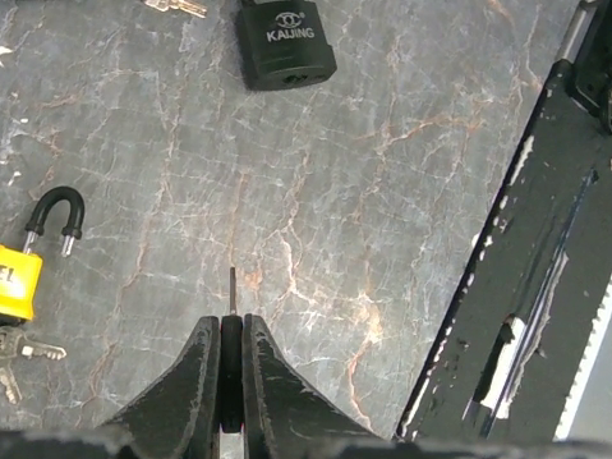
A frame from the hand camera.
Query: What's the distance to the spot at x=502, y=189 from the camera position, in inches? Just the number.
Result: 17.2
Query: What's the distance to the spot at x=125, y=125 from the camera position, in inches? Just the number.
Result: 12.8
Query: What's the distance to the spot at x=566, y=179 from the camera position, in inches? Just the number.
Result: 18.1
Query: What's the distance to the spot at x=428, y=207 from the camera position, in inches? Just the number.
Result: 15.9
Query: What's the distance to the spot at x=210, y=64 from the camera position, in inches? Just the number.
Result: 13.9
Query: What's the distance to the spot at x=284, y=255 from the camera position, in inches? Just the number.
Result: 14.0
